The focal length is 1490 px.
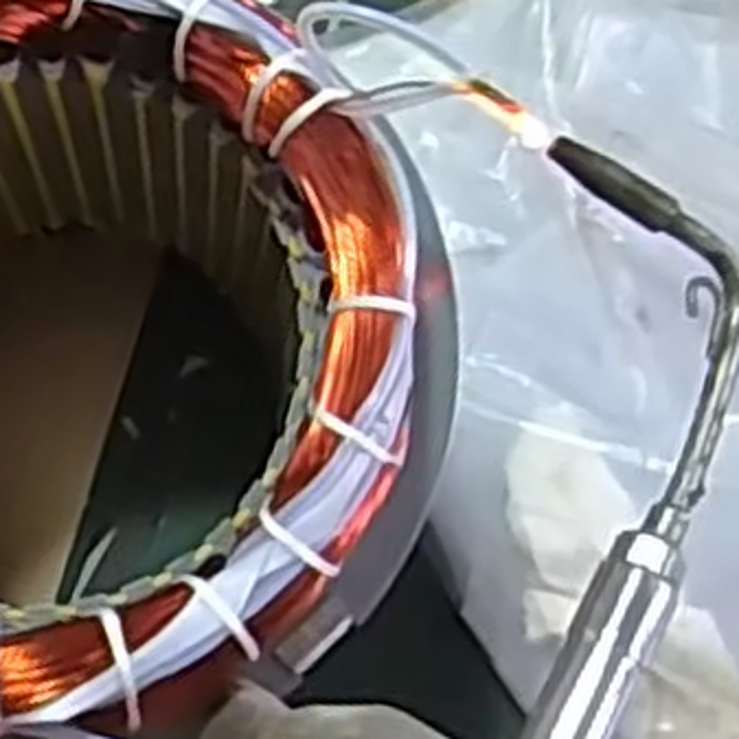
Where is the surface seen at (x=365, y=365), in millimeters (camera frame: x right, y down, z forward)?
(-1, -1, 247)

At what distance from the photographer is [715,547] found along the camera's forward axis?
38.4cm

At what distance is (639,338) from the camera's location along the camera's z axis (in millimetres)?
389

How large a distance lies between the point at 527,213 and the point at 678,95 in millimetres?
51

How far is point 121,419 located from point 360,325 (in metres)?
0.173

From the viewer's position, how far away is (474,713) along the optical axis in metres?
0.409

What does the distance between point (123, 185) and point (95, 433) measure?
0.223ft

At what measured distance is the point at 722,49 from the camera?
402 millimetres

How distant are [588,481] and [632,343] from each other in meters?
0.037

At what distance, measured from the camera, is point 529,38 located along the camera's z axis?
1.319ft

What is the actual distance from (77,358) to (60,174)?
51 mm

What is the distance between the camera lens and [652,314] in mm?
392

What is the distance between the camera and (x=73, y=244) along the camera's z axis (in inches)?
15.76

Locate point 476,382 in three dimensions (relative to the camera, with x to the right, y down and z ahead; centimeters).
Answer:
(2.7, 0.3, 39.2)

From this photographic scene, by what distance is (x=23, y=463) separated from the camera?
398 millimetres

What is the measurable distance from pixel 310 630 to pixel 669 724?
0.492 ft

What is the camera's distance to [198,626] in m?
0.242

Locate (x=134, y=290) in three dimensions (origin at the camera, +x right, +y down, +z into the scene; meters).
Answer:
(-0.065, -0.022, 0.408)
